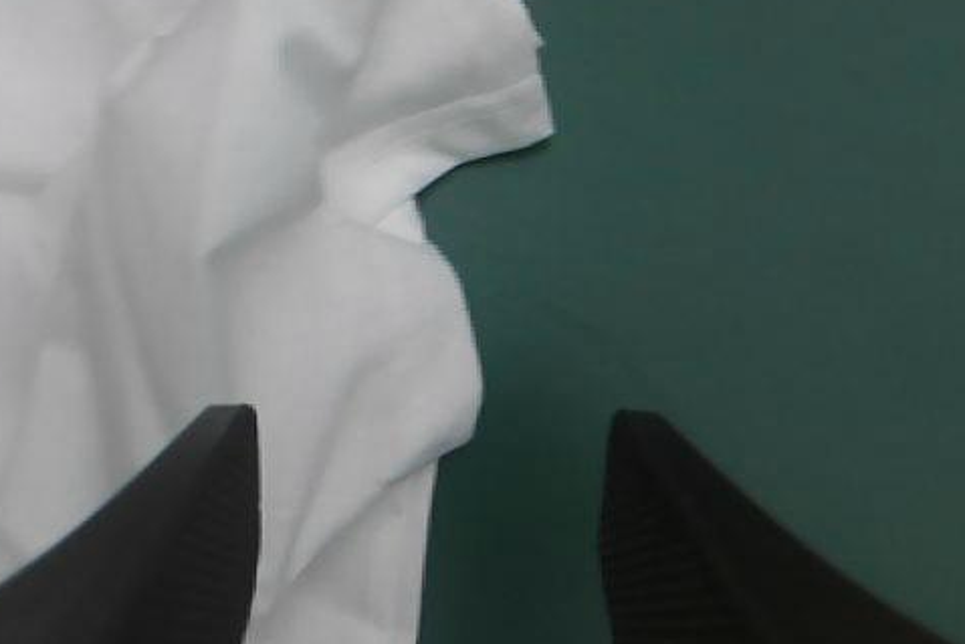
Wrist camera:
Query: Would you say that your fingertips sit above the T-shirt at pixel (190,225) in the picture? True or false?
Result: false
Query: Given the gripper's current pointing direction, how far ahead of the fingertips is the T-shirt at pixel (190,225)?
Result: 10.3 centimeters
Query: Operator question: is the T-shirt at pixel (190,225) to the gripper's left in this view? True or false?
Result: true
